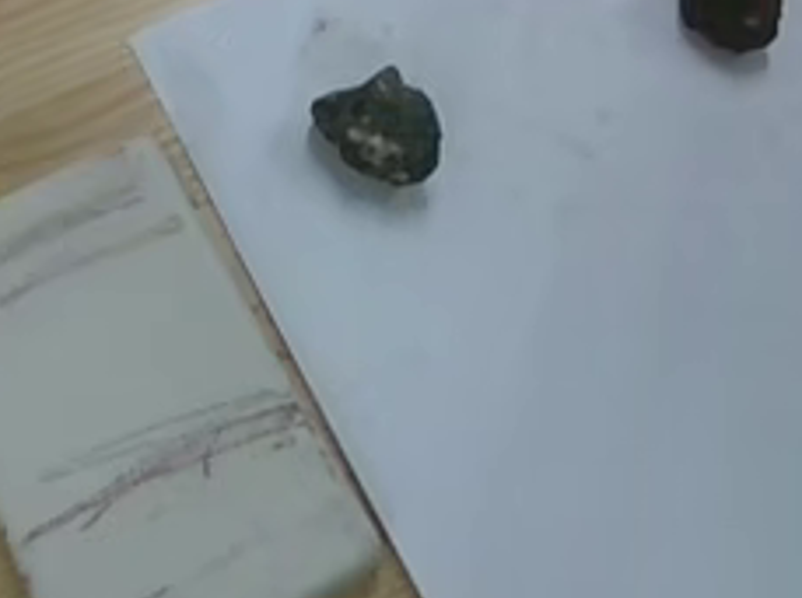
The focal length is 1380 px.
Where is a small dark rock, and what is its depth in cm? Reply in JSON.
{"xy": [383, 124], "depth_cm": 29.5}
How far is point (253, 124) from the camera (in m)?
0.311
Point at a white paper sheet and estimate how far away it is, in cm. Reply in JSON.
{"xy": [740, 470], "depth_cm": 28.4}
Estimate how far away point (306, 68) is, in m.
0.318
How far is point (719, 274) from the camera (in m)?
0.302
